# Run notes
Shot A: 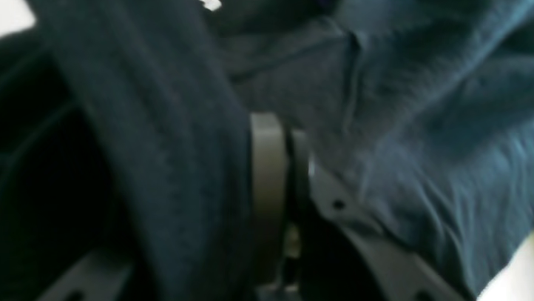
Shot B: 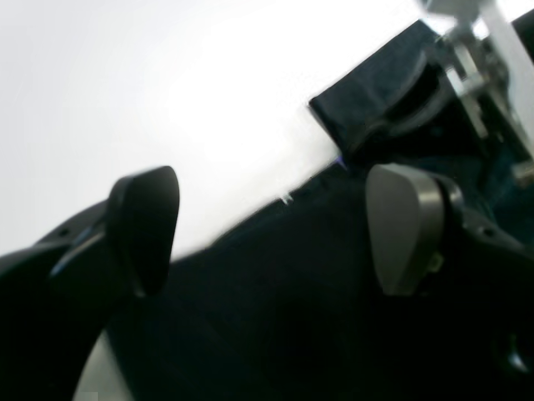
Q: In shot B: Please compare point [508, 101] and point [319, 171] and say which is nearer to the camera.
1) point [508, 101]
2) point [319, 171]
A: 1)
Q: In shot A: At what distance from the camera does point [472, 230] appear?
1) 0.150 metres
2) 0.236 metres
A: 2)
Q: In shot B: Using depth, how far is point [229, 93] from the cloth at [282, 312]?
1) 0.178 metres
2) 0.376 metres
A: 1)
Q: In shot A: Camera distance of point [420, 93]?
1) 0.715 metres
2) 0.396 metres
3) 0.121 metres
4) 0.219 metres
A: 4)
